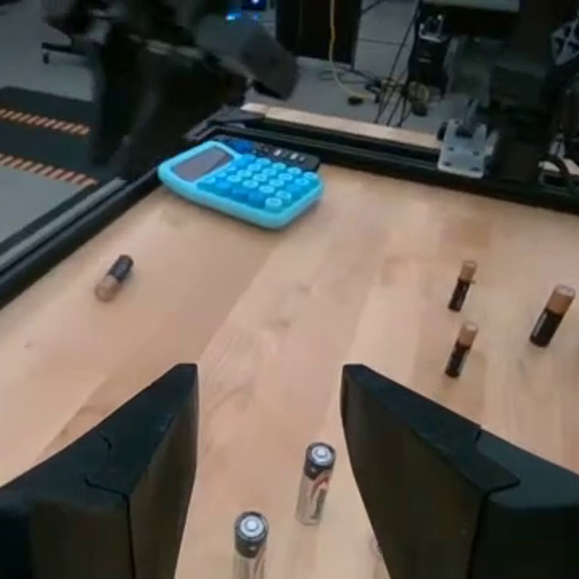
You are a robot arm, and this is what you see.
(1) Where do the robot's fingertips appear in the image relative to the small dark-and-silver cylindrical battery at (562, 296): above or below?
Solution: below
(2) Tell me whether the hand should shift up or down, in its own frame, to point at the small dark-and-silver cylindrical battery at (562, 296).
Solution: down
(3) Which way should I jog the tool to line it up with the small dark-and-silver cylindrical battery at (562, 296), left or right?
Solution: right
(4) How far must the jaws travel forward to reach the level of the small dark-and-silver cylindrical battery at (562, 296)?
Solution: around 25 centimetres
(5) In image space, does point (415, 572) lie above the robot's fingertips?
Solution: no
